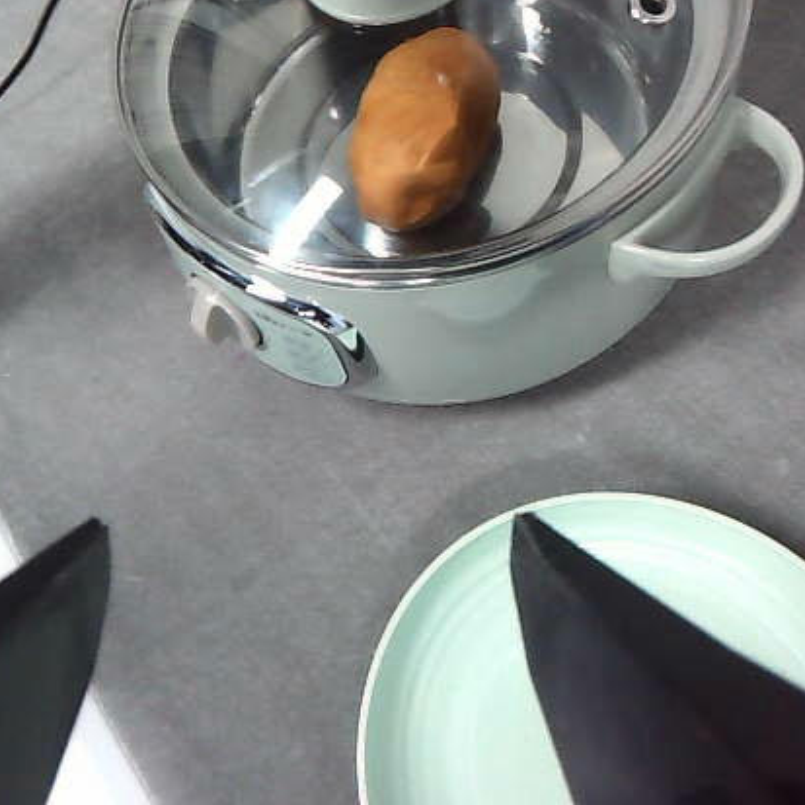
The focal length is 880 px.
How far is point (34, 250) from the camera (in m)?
0.51
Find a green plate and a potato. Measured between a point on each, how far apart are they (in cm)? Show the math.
Green plate: pixel (453, 728), depth ≈ 35.4 cm
Potato: pixel (427, 121), depth ≈ 36.0 cm
Gap across the image ≈ 24.4 cm
Depth gap = 36.0 - 35.4 = 0.6 cm
Distance = √(gap across the image² + depth gap²) = √(24.4² + 0.6²) = 24.4 cm
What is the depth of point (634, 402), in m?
0.40
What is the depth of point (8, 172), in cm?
53.7
